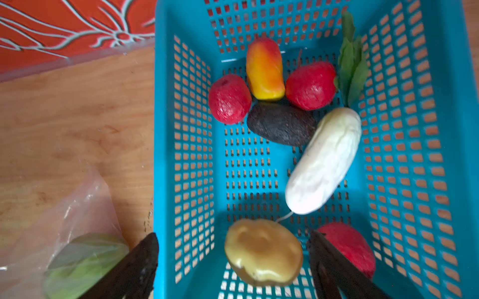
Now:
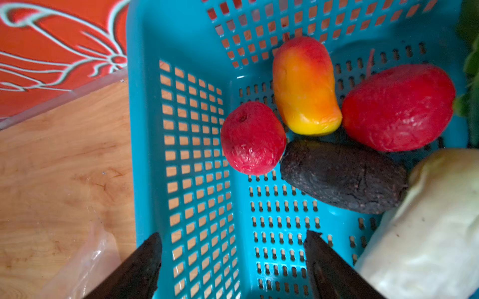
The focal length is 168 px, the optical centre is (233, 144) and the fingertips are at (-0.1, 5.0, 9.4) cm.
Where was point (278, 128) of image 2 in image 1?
[247, 91]
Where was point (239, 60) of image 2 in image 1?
[224, 48]
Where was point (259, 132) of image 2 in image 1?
[235, 91]
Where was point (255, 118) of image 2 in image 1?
[233, 83]
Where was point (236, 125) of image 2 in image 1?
[220, 86]
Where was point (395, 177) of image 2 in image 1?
[308, 121]
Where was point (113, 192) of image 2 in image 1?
[108, 146]
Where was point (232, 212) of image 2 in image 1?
[211, 154]
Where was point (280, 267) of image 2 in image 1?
[242, 193]
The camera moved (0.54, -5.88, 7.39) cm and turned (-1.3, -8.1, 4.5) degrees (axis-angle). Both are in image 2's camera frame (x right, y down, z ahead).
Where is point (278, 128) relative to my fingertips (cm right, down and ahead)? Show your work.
Same point in image 1: (247, 91)
Lens distortion: small, but non-square pixels can throw off triangulation
Depth ~ 14.0 cm
Right of the camera = (x - centre x) * depth / focal length = (278 - 233) * 14.0 / 168 = 3.8 cm
Down from the camera = (y - centre y) * depth / focal length = (128 - 144) * 14.0 / 168 = -1.3 cm
From the fingertips = (right, down, depth) - fingertips = (3.8, -1.3, 14.0) - (-0.1, 5.0, 9.4) = (3.9, -6.3, 4.6) cm
Between the fingers? no
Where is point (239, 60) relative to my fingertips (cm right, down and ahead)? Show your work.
Same point in image 1: (224, 48)
Lens distortion: small, but non-square pixels can throw off triangulation
Depth ~ 17.6 cm
Right of the camera ~ 0.6 cm
Down from the camera ~ -8.2 cm
From the fingertips = (right, down, depth) - fingertips = (0.6, -8.2, 17.6) - (-0.1, 5.0, 9.4) = (0.7, -13.2, 8.2) cm
Between the fingers? no
